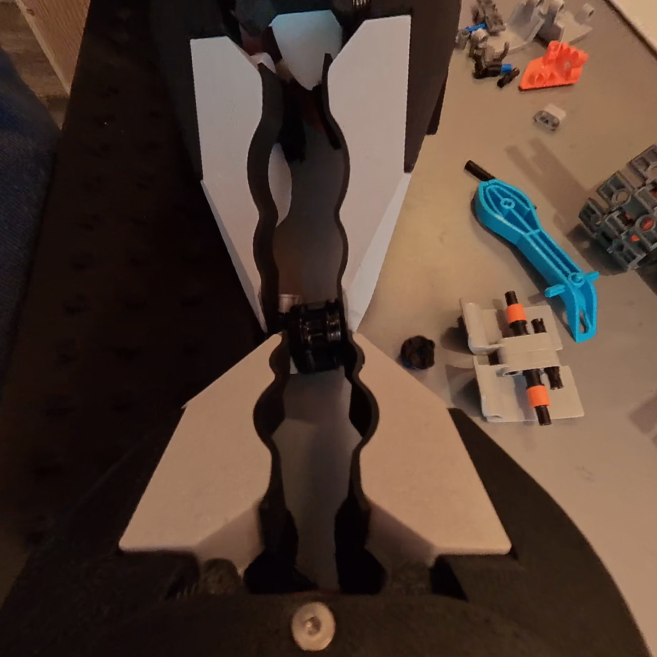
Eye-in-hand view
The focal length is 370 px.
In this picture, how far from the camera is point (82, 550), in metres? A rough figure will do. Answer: Approximately 0.06 metres.
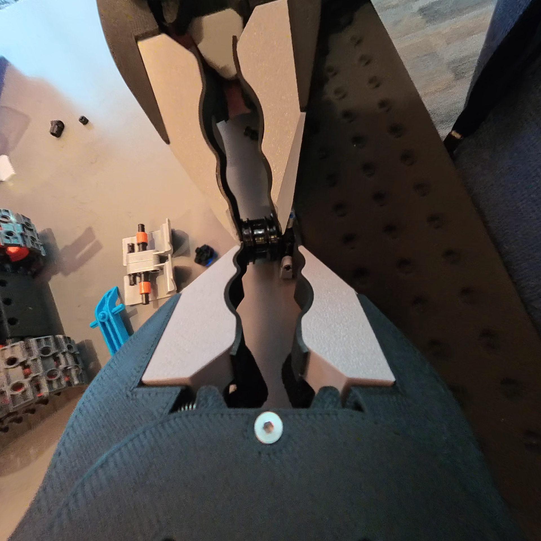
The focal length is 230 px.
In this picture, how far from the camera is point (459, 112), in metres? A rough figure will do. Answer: Approximately 1.25 metres.
